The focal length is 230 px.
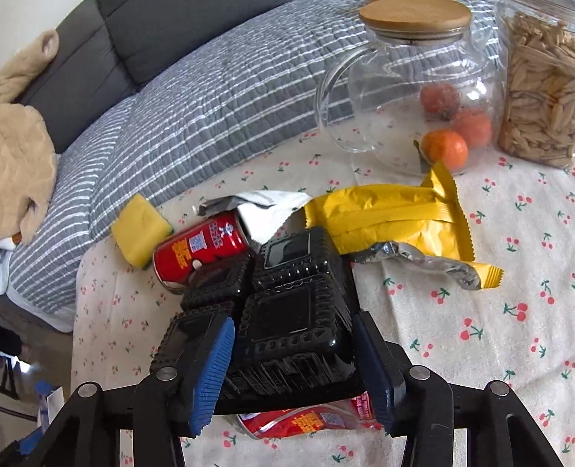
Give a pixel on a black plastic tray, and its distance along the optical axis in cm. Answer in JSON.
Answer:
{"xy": [289, 318], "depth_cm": 11.4}

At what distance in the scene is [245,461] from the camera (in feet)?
0.474

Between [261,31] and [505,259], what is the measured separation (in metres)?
0.527

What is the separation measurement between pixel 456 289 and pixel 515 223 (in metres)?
0.073

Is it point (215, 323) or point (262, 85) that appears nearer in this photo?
point (215, 323)

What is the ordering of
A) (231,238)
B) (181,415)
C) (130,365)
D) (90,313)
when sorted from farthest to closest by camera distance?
(90,313) → (130,365) → (231,238) → (181,415)

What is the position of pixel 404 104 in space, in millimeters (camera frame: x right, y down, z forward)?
(81, -91, 169)

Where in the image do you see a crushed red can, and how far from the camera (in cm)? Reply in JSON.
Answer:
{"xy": [304, 420], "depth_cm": 12.5}

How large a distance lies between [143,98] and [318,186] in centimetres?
55.6

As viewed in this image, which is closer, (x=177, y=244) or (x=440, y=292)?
(x=440, y=292)

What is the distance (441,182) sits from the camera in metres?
0.174

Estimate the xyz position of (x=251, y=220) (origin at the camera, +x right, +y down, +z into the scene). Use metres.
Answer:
(-0.024, -0.009, 0.188)

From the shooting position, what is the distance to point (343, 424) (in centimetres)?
12.2

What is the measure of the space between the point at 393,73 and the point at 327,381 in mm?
186

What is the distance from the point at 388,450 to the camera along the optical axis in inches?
4.63

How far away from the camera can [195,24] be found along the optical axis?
530 millimetres

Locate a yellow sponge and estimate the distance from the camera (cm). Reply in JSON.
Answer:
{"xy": [141, 231], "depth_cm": 27.0}

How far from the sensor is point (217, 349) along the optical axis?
0.089 meters

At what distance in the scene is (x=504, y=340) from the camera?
122 millimetres

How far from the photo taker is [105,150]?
508mm
